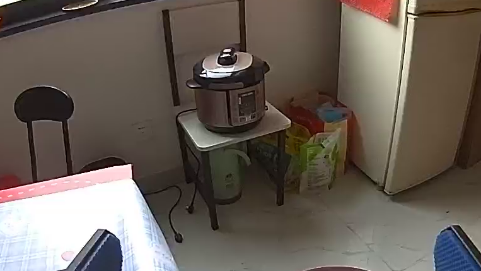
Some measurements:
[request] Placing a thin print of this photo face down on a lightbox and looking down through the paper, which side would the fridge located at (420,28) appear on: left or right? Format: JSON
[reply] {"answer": "left"}
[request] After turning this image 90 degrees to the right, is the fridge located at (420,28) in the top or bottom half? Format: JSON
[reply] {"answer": "bottom"}
